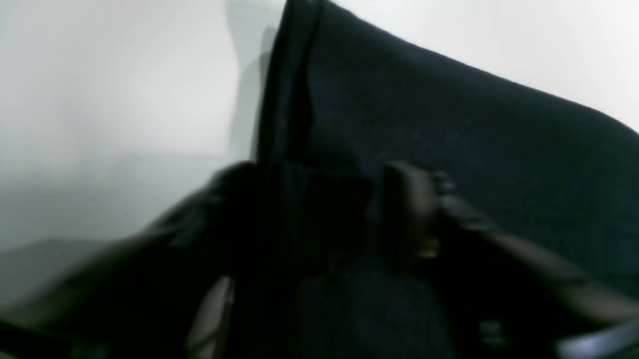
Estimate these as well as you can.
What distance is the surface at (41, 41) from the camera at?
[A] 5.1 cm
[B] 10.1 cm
B
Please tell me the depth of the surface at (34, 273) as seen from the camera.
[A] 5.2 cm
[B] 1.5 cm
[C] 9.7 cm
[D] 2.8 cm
C
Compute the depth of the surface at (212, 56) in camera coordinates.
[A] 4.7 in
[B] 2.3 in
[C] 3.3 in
A
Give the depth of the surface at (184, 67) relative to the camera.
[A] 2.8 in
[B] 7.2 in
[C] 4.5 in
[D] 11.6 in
C
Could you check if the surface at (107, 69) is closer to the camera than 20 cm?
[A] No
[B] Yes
B
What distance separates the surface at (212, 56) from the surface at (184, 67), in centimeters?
1.3 cm
